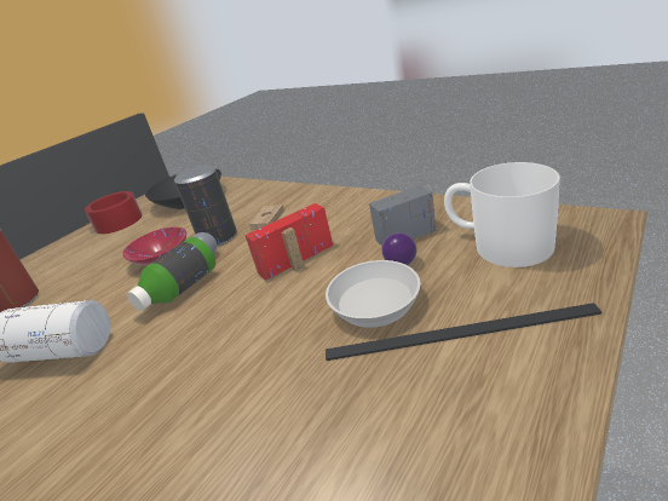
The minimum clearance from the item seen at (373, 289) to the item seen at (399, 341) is 1.8 cm.
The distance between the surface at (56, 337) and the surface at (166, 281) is 13.5 cm.
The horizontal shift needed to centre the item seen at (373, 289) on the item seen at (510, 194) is 19.8 cm.
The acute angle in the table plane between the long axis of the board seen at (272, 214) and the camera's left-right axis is 75 deg.
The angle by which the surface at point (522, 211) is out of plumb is 1 deg.
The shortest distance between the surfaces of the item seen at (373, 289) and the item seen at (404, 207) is 6.2 cm.
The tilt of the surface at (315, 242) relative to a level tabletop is 90 deg.
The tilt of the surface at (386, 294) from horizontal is 0 deg.
